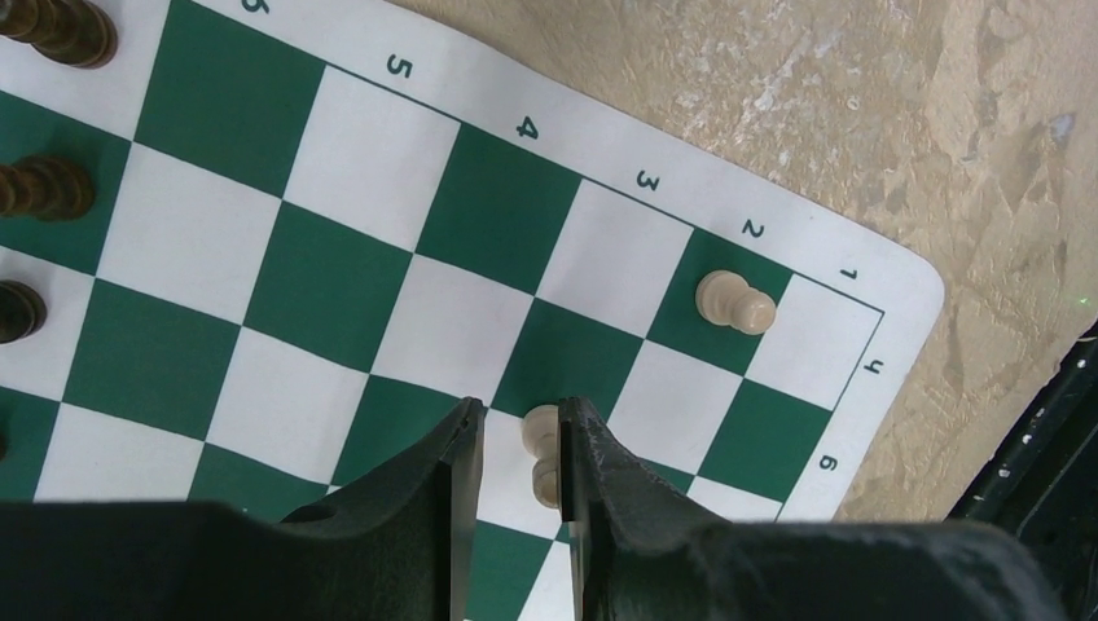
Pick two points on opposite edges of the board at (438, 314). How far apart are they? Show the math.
Actual size ~ 24.7 cm
Opposite edges: (79, 221), (876, 428)
Size in the image = sqrt((876 - 79)**2 + (428 - 221)**2) = 823 px
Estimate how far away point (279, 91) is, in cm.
14.0
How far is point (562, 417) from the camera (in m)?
0.133
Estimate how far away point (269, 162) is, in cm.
14.3
